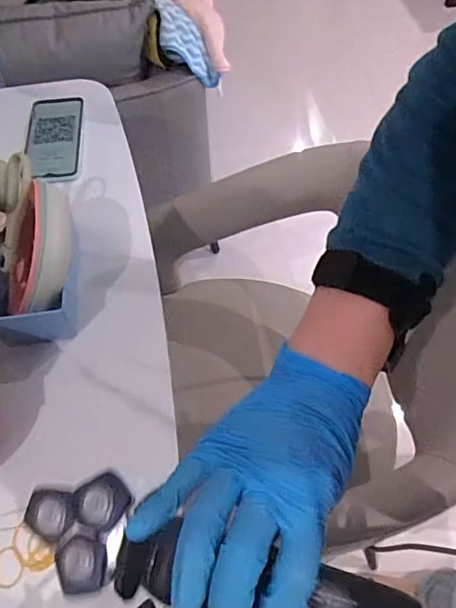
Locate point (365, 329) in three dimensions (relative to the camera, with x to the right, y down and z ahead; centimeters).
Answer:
(7.9, 1.5, 30.8)

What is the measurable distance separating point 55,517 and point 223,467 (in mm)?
96

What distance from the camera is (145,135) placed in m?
1.085

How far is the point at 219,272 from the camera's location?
1452 millimetres

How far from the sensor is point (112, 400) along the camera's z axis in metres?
0.529

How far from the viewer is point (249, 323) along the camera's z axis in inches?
35.55

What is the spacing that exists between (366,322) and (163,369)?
0.280m

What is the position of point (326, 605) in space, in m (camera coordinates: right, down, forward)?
(0.049, 0.149, 0.265)

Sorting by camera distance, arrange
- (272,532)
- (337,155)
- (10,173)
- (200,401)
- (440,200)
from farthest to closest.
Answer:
(200,401), (337,155), (10,173), (440,200), (272,532)

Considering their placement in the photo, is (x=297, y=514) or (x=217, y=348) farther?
(x=217, y=348)

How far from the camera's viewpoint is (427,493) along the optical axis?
0.491 metres

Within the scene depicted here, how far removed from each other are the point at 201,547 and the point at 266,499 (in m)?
0.038

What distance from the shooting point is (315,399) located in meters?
0.302

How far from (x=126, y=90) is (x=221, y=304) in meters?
0.456

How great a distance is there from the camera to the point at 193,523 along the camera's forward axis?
258 millimetres

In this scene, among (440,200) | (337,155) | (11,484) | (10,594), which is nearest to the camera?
(440,200)

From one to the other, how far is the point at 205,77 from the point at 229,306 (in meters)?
0.455

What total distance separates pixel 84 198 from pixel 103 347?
0.703 ft

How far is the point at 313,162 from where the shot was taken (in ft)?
2.365

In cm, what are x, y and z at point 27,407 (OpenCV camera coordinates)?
(-20.2, 10.4, 52.9)

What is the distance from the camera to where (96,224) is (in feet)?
2.118

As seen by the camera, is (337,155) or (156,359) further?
(337,155)

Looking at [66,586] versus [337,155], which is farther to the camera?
[337,155]
